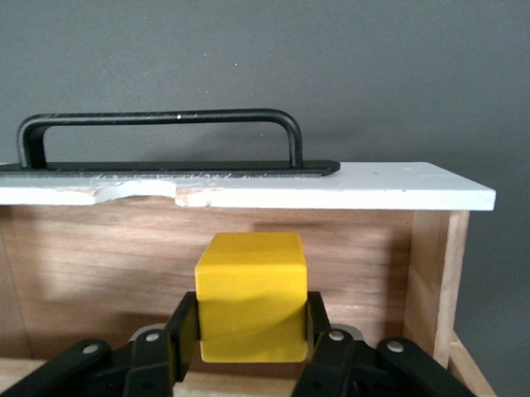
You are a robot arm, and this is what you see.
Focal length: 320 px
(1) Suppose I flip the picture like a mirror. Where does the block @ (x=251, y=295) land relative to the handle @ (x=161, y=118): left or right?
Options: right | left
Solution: left
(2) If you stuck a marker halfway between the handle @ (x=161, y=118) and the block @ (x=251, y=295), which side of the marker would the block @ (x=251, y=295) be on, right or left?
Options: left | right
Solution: right
